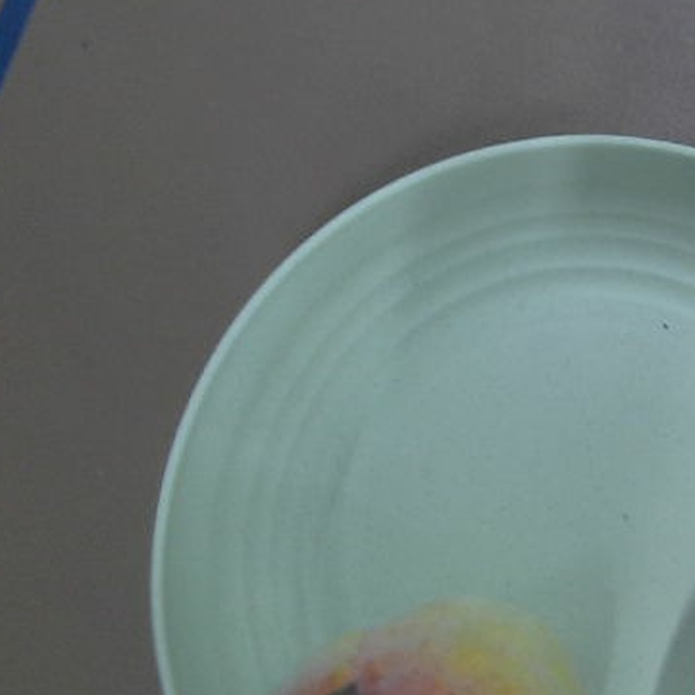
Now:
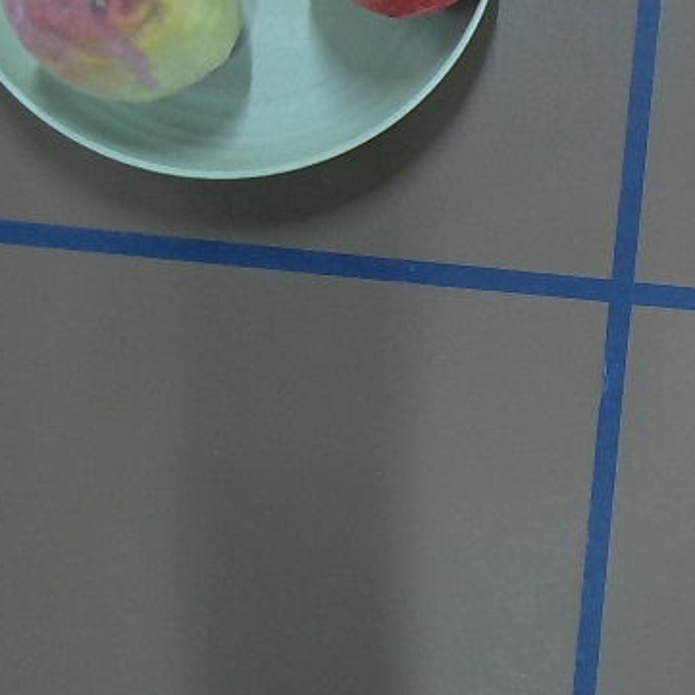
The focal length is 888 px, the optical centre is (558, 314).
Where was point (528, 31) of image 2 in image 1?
out of view
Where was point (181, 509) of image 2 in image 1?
out of view
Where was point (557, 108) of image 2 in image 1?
out of view
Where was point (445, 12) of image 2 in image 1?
out of view
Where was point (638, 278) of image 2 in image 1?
out of view
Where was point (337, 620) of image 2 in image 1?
out of view
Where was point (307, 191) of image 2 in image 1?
out of view
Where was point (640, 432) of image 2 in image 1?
out of view
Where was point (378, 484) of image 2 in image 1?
out of view
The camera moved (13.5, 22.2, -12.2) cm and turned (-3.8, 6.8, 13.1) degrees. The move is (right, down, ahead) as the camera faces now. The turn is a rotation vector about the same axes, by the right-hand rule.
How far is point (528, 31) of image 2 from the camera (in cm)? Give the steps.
Same point in image 1: out of view, so can't triangulate
Estimated depth ≈ 40.0 cm
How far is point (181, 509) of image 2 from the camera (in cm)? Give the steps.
Same point in image 1: out of view, so can't triangulate
Estimated depth ≈ 38.2 cm
